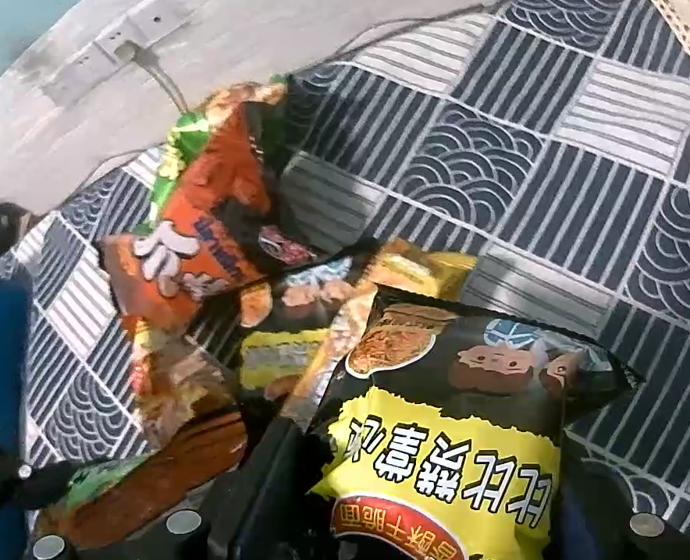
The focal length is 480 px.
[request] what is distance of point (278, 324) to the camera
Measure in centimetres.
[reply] 26
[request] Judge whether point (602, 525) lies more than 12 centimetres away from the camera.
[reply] Nope
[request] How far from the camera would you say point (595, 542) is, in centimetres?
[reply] 6
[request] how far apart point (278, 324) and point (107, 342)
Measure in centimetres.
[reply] 17
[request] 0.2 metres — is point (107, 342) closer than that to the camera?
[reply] Nope
